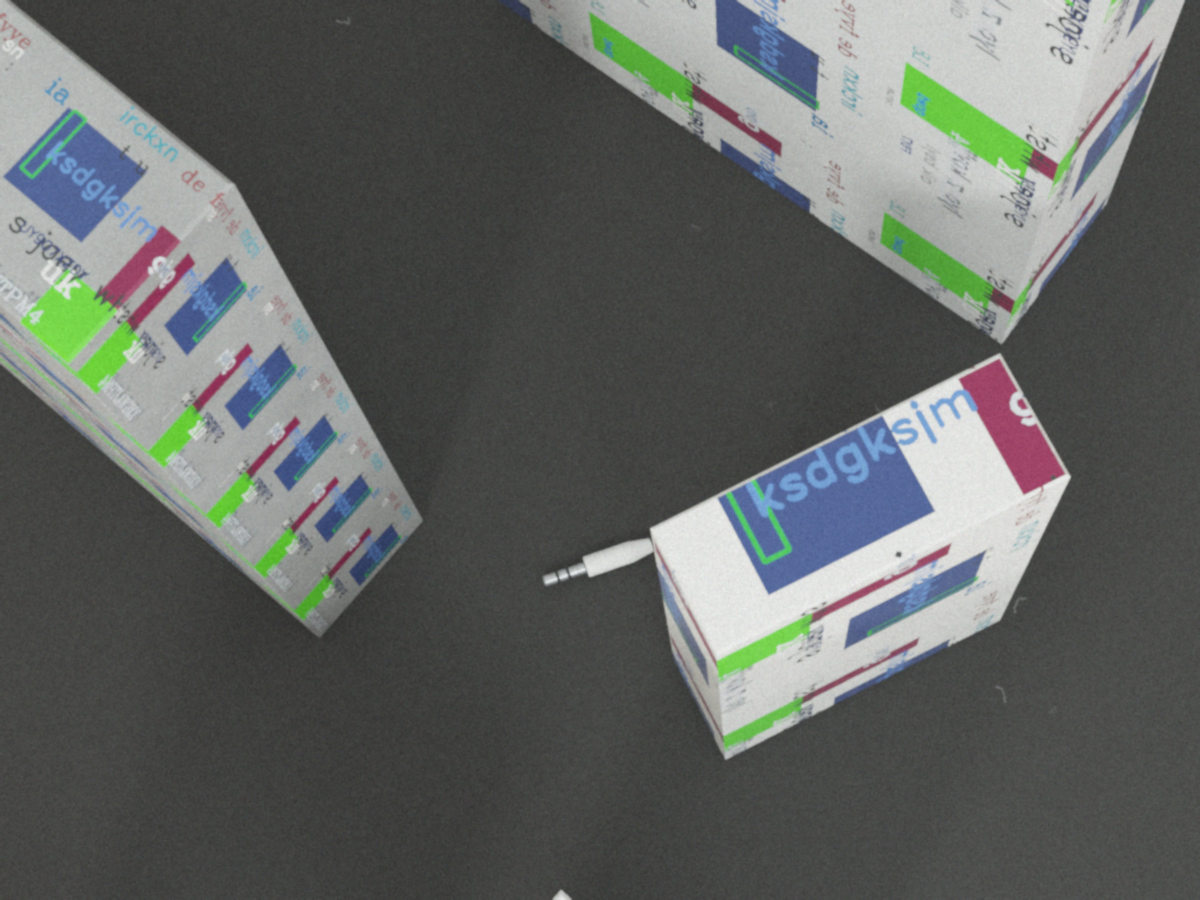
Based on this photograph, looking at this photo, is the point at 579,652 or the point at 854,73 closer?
the point at 854,73

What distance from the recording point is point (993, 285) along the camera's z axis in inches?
29.75

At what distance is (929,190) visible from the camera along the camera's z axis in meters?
0.723

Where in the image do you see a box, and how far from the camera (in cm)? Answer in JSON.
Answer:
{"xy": [857, 554], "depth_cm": 59.8}

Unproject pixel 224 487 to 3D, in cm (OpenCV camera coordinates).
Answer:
(-9.2, 0.9, 62.2)

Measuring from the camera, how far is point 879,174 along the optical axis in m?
0.739

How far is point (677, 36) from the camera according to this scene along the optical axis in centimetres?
75.3

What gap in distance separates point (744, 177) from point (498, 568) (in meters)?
0.150

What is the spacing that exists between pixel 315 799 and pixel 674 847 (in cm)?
11.1

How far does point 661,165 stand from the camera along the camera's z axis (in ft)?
2.690

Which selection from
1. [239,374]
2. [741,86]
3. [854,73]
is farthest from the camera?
[741,86]

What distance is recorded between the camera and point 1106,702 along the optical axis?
76.7 cm

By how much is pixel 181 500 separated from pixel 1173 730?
0.308 meters

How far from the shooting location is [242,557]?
69.0 cm

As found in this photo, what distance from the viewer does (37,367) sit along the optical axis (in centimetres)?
62.5

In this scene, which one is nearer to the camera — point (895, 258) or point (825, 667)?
point (825, 667)

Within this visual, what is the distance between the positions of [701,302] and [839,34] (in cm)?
15.5

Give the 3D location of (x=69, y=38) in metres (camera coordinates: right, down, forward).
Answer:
(-0.177, -0.137, 0.844)
